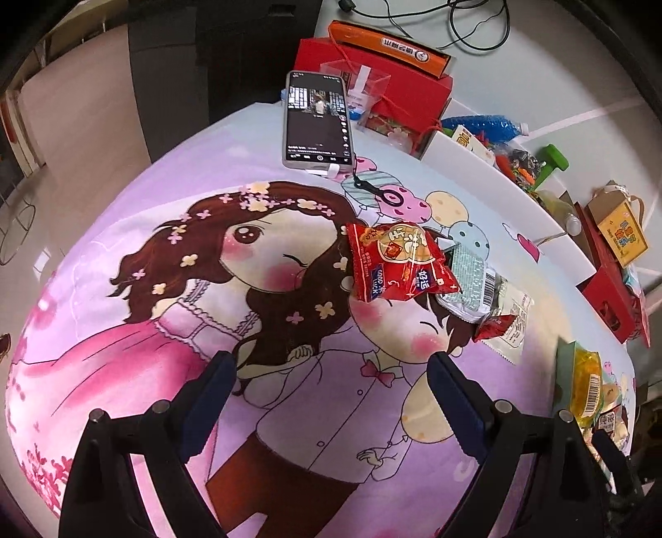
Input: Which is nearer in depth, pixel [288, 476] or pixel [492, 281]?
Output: Pixel [288, 476].
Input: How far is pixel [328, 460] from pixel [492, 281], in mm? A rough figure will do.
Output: 202 millimetres.
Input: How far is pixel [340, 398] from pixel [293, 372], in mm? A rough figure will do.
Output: 36 millimetres.
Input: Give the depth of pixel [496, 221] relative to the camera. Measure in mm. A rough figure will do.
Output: 290 millimetres.
